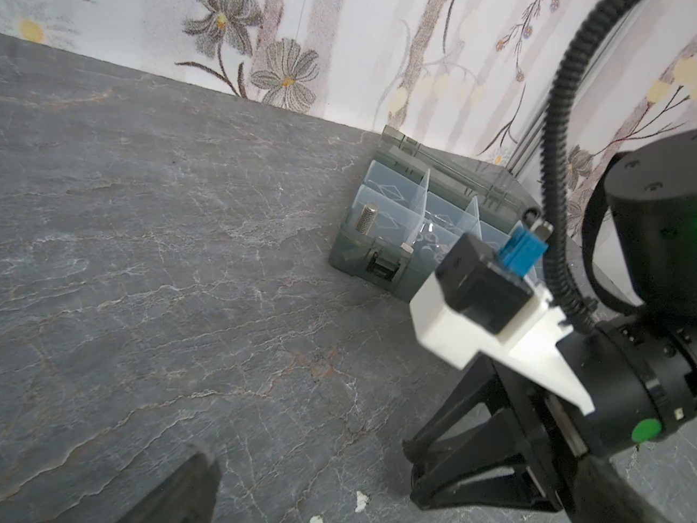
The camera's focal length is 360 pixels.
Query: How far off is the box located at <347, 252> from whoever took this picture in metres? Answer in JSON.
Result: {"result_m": 0.330}
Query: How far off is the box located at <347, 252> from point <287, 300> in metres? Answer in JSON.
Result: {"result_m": 0.069}
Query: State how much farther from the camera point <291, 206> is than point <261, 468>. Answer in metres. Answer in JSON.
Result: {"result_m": 0.176}
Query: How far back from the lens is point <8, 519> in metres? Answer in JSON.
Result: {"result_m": 0.168}
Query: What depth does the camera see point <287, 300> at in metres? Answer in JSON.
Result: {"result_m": 0.299}
